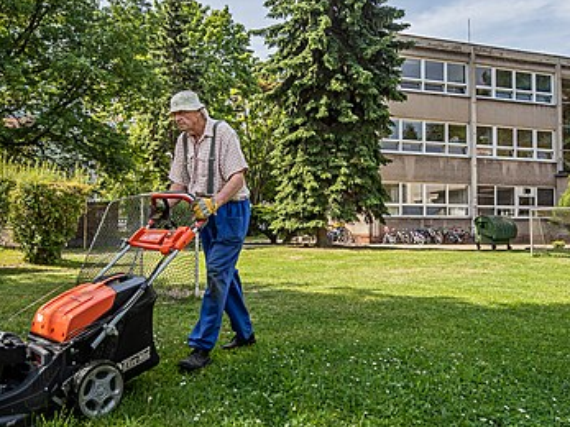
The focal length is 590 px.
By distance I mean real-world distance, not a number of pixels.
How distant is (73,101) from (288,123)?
22.9 feet

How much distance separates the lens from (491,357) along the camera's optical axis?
4.73 metres

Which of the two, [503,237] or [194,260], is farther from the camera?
[503,237]

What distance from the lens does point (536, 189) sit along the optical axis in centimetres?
3134

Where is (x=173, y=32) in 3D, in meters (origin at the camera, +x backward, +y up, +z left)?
(-26.50, 8.17, 5.01)

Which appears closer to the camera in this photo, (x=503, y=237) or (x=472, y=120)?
(x=503, y=237)

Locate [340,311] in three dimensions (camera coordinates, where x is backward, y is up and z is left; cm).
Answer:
(-688, -113, -65)

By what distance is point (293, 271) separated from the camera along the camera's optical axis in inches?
469

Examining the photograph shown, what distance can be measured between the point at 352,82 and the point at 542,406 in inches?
674

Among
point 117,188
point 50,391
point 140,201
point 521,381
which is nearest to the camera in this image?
point 50,391

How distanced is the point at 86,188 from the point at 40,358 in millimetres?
10878

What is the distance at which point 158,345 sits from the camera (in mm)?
4955

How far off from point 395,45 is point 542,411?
18.8m

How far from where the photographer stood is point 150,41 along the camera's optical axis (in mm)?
21581

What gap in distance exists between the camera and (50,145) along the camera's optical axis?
17793mm

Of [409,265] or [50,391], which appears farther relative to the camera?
[409,265]

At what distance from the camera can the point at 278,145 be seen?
2083 cm

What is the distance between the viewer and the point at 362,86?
64.5 feet

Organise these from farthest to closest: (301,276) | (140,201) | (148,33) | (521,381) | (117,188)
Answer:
1. (117,188)
2. (148,33)
3. (301,276)
4. (140,201)
5. (521,381)

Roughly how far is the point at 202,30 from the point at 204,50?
3.59m

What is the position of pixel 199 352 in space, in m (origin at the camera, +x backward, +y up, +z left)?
(-4.22, -0.97, 0.60)

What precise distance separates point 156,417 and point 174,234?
1095 millimetres

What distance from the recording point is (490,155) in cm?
3009
